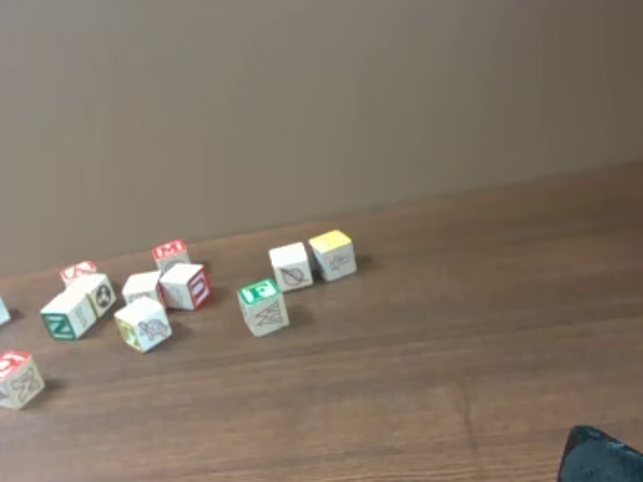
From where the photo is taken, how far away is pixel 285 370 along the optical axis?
413 mm

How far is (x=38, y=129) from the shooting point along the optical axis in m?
0.581

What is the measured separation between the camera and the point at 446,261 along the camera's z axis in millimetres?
508

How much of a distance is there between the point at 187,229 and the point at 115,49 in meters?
0.199

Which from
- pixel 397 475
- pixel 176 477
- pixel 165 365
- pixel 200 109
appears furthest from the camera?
pixel 200 109

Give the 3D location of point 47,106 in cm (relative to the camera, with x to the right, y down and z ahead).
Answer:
(-27.6, -13.6, 57.1)

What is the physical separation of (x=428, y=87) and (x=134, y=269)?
34.8 centimetres

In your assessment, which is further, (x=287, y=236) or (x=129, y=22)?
(x=287, y=236)

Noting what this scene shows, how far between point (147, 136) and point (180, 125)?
0.036 m

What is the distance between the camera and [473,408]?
352 mm

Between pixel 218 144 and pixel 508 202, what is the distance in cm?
29.4

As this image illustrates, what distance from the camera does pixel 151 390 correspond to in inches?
16.46

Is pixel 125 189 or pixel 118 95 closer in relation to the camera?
pixel 118 95

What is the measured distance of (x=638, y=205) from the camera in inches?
21.09

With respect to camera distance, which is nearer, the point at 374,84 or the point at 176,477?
the point at 176,477

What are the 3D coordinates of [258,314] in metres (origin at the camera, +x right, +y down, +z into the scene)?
(-0.049, 0.056, 0.450)

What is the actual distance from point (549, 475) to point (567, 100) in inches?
15.98

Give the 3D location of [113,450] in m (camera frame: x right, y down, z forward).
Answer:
(-0.134, 0.135, 0.369)

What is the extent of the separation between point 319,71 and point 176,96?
144 mm

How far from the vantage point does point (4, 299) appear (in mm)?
597

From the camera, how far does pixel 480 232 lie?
0.543m

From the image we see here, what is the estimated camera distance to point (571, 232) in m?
0.515

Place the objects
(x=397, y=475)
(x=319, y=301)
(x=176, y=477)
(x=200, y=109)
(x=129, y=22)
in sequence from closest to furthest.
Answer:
1. (x=397, y=475)
2. (x=176, y=477)
3. (x=319, y=301)
4. (x=129, y=22)
5. (x=200, y=109)
